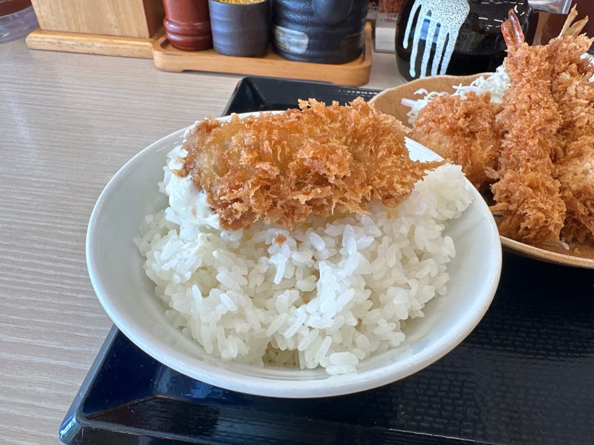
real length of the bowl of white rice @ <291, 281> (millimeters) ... 133
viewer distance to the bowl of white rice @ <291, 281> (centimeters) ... 18.8
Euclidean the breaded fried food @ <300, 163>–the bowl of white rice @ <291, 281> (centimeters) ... 3.9
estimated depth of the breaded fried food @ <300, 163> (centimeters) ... 18.7
